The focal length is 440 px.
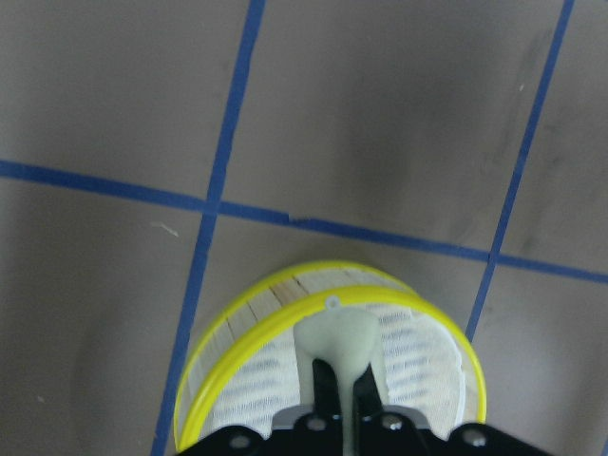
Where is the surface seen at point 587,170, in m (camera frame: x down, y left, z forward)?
(-0.051, -0.252, 0.395)

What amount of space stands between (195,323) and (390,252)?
0.157 meters

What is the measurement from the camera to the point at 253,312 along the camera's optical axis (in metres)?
0.288

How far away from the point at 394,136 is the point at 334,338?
209 mm

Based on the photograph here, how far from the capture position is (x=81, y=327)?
0.935 ft

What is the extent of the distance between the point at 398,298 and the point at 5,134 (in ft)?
0.834

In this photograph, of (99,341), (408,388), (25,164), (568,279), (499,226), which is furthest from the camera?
(568,279)

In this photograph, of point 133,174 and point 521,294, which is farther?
point 521,294

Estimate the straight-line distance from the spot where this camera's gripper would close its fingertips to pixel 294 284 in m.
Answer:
0.143

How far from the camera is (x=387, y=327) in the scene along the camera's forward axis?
1.066ft

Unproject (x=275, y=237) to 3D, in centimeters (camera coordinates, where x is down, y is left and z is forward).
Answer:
(0.7, 2.3, 31.5)

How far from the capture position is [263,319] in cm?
26.7

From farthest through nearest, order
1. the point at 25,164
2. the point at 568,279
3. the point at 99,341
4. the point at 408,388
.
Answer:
the point at 568,279 → the point at 408,388 → the point at 99,341 → the point at 25,164

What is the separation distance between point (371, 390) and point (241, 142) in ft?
0.664

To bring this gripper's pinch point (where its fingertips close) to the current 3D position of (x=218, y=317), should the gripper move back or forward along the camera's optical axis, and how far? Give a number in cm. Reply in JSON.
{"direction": "forward", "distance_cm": 14.6}

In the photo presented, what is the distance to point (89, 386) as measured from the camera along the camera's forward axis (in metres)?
0.294

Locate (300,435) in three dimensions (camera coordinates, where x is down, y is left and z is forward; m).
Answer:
(0.052, 0.002, 0.109)

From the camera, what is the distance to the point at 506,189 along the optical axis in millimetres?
371

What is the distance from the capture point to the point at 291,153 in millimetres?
306

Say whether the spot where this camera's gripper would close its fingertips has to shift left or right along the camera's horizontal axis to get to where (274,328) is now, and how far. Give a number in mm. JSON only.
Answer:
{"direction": "left", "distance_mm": 32}

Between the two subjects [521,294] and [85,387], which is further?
[521,294]

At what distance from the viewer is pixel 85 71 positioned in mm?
257

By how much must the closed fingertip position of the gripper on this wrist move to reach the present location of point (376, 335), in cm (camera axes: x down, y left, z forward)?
(-1.8, -1.4, 0.3)

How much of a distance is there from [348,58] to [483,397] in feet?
0.875

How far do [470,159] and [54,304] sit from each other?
1.044 feet

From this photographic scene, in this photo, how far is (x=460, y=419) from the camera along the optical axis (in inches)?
13.65

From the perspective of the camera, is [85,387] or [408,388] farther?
[408,388]
